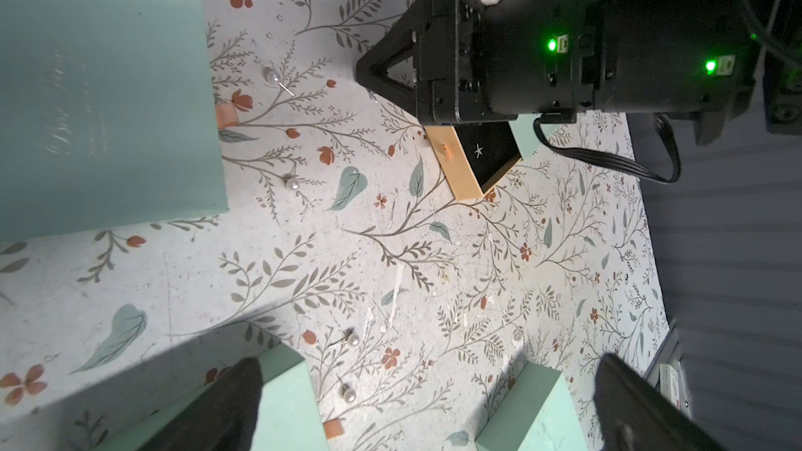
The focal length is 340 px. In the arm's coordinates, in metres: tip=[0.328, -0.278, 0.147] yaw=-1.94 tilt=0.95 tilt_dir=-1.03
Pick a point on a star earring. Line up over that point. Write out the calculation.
Star earring: pixel (477, 151)
Where the gripper would land: (277, 319)
Offset right in the picture ≈ 0.135 m
Offset up in the picture ≈ 0.112 m
Picture right, in the arm's axes = (cos(yaw), sin(yaw)) = (cos(-1.94), sin(-1.94)) = (-0.361, -0.933)
Picture up, in the arm's axes = (-sin(yaw), cos(yaw)) = (0.933, -0.361)
Move = offset right * picture right + offset up * picture up = 0.135 * (-0.361, -0.933) + 0.112 * (0.933, -0.361) = (0.056, -0.166) m
New position = tip + move = (0.328, -0.278) + (0.056, -0.166) = (0.384, -0.444) m
Distance to move = sqrt(0.056^2 + (-0.166)^2) = 0.175 m
Lined up already (within 0.02 m)? 0.175 >= 0.02, so no
